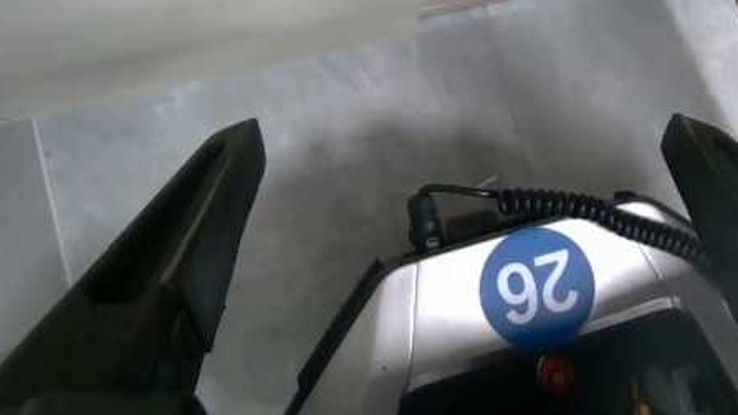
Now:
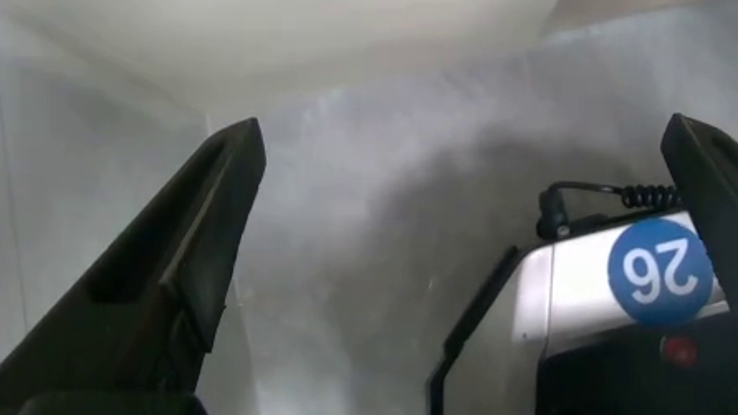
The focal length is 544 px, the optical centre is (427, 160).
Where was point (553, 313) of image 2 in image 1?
[418, 339]
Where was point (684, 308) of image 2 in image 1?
[563, 327]
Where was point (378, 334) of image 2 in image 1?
[246, 353]
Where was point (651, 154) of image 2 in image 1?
[548, 146]
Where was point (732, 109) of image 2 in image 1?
[632, 98]
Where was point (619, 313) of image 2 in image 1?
[492, 336]
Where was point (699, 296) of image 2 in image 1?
[579, 313]
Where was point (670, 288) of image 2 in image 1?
[549, 306]
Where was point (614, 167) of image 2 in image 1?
[509, 161]
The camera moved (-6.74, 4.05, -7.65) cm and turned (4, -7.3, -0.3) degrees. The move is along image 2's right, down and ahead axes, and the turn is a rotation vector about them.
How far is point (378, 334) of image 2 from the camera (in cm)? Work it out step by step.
Match in image 1: (246, 353)
Lens distortion: small
Without the rotation = (246, 353) rotated by (-4, 7.3, 0.3) degrees = (315, 389)
Disparity in x = 315 - 378 = -63 px
Pixels from centre = 315 - 427 = -112 px
Depth = (focal length * move right - pixels from centre * move ahead) / disparity = (544 * (-6.74) - (-112) * (-7.65)) / (-63) = (-3666.56 - 856.8) / (-63) = -4523.36 / (-63) = 71.8 cm
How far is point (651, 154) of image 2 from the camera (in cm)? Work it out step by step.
Match in image 1: (548, 146)
Lens distortion: small
Without the rotation = (548, 146) rotated by (-4, 7.3, 0.3) degrees = (623, 185)
Disparity in y = 185 - 154 = 31 px
Pixels from centre = 185 - 160 = 25 px
Depth = (focal length * move down - pixels from centre * move ahead) / disparity = (544 * 4.05 - 25 * (-7.65)) / 31 = (2203.2 - (-191.25)) / 31 = 2394.45 / 31 = 77.2 cm
